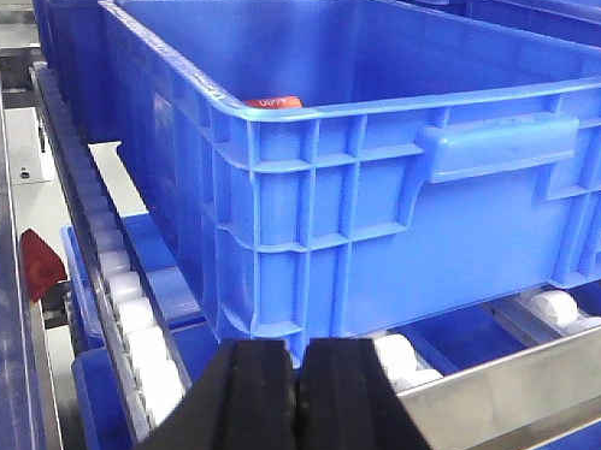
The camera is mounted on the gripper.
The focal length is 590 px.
What is the Euclidean distance between the shelf @ <540, 385> and the surface at <595, 1>? Roughly 73.1 cm.
I'd like the distance from the camera to the shelf @ <540, 385>. Roughly 37.8 cm.
Which of the surface at <455, 6> and the surface at <353, 319> is at the greater distance from the camera? The surface at <455, 6>.
What's the camera depth reading for the surface at <482, 92>? Roughly 33.4 cm.
From this vantage point, how far off is the surface at <595, 1>? Roughly 89.3 cm.
distance from camera to the surface at <117, 355>? Roughly 37.7 cm.
What's the camera depth reading for the surface at <379, 182>? Roughly 33.4 cm.
